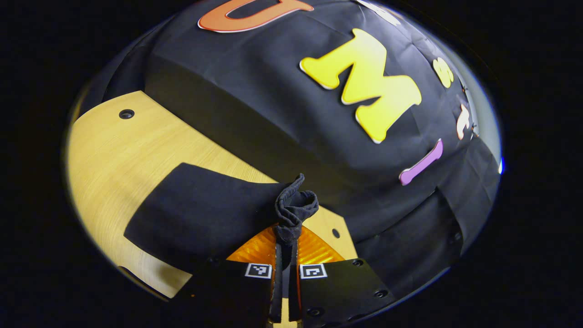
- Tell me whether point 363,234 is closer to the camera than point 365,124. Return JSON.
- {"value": false}
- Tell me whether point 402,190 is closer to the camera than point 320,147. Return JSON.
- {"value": false}
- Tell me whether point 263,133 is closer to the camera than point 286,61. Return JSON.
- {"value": false}
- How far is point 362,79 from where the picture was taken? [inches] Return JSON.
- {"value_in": 11}
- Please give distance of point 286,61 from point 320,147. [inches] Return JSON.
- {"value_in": 10}
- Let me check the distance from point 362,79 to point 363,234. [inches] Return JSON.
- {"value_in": 35}
